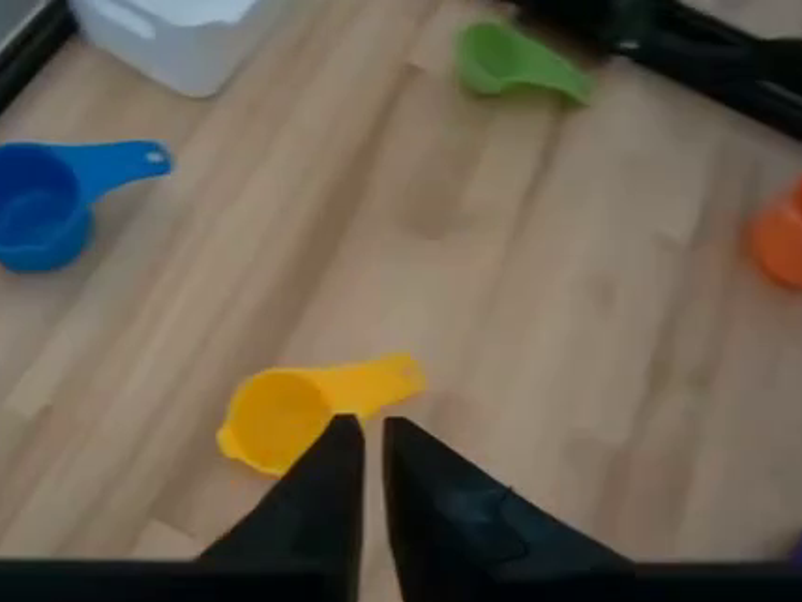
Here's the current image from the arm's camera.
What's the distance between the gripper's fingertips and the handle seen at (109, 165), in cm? 35.7
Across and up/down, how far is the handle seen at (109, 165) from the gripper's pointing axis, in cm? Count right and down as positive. -15.4, -2.9
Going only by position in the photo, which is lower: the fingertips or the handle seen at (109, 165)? the fingertips
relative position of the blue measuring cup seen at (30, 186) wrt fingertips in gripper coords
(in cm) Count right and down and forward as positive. -21.7, -1.4, 33.7
